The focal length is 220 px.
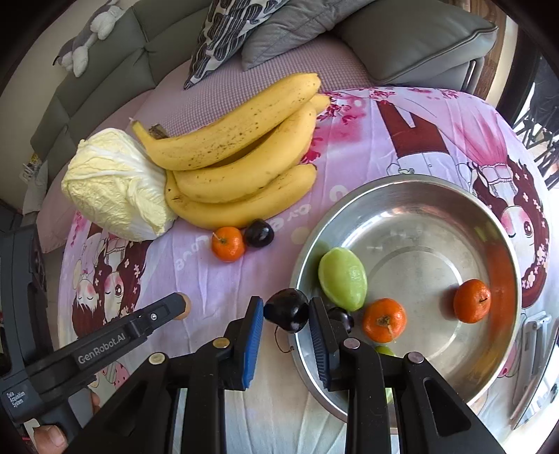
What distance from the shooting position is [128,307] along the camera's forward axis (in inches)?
9.83

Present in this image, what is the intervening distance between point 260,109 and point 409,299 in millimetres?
213

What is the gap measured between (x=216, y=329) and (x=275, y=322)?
118 millimetres

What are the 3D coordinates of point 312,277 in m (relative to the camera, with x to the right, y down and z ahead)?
(0.024, 0.026, 0.179)

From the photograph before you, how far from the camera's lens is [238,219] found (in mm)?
219

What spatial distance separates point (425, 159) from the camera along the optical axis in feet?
0.650

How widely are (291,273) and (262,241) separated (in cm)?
4.2

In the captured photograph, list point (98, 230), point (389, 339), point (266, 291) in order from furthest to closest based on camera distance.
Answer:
point (98, 230), point (266, 291), point (389, 339)

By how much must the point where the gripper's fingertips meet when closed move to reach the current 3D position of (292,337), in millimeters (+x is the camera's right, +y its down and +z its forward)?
(6, 36, 30)

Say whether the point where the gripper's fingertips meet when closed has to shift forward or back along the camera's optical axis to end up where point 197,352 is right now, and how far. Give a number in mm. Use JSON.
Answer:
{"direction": "back", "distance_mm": 58}

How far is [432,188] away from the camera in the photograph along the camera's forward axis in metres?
0.160

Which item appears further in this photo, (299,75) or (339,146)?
(339,146)

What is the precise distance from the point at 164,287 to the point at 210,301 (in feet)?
0.244

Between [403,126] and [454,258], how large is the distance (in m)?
0.179

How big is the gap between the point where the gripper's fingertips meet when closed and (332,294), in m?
0.052

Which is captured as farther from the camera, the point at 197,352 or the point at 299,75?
the point at 299,75

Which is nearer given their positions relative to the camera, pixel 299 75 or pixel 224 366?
pixel 224 366

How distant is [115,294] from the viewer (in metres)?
0.263

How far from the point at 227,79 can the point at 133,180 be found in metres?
0.340

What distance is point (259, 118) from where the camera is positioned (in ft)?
0.520

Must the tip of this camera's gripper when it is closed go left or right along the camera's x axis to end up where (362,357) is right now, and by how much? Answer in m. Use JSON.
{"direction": "right", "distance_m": 0.028}

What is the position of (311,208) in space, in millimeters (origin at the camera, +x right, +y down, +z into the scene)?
(29, -39, 217)

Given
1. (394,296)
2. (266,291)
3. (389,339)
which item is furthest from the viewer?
(266,291)

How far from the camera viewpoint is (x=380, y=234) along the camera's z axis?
191 mm

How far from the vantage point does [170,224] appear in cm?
25.2

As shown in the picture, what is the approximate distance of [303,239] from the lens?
0.685 ft

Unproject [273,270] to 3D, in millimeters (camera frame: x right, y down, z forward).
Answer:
(-10, 24, 210)
